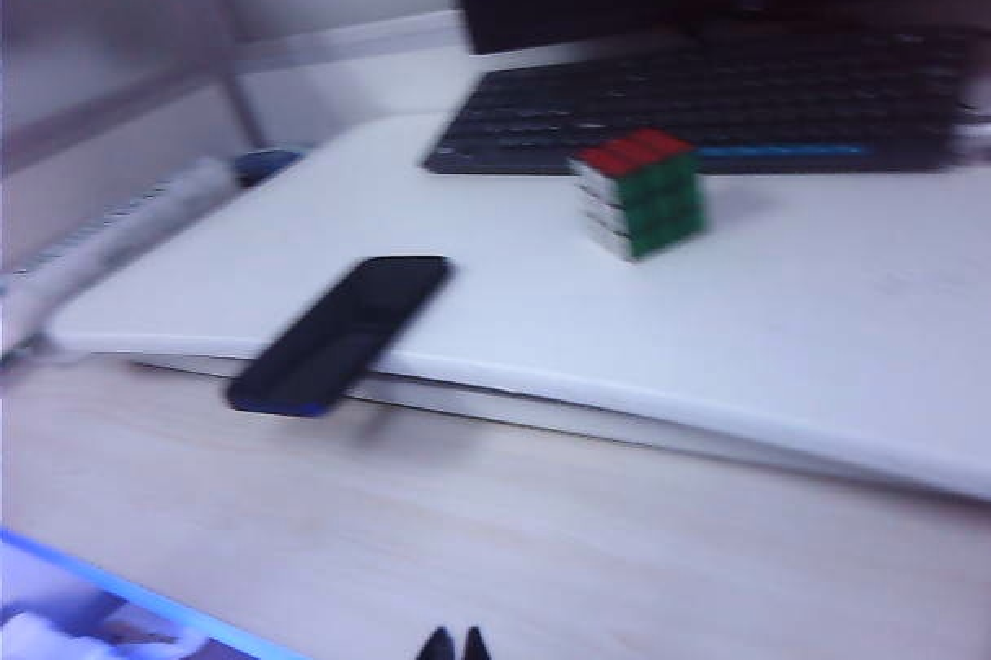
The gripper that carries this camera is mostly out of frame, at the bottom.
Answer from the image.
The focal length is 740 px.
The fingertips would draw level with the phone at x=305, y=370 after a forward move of 0.301 metres.
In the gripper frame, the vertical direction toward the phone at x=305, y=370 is down.
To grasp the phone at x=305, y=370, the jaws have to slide left.
